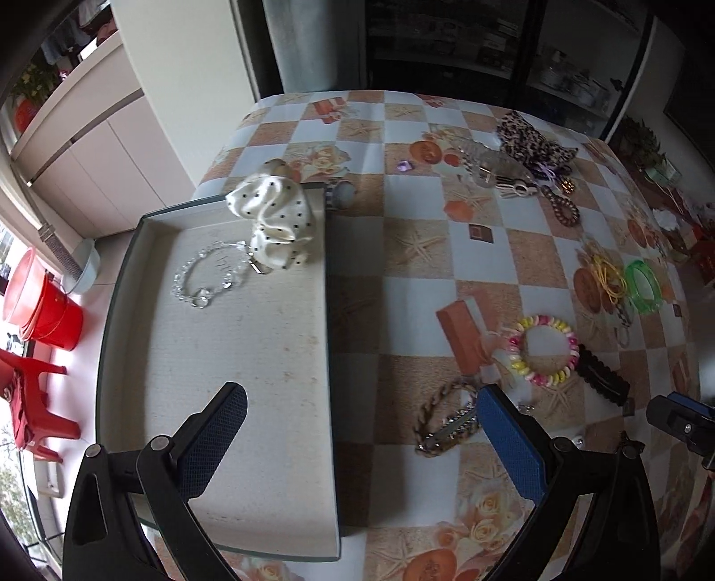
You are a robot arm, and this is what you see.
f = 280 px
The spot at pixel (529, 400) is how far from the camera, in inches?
7.2 inches.

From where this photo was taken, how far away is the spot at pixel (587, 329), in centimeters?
20.3 centimeters.

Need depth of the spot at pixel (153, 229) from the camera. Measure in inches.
9.3 inches.

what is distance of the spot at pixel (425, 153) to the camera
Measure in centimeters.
29.7 centimeters.

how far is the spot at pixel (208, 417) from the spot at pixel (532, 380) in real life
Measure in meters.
0.218 meters.

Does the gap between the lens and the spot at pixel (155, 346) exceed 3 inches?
Yes.

